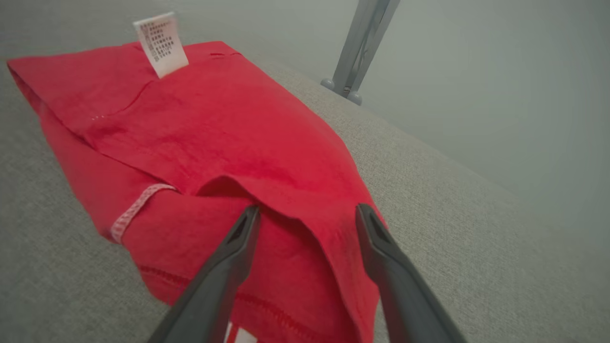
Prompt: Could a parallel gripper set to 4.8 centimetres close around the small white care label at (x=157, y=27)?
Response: Yes.

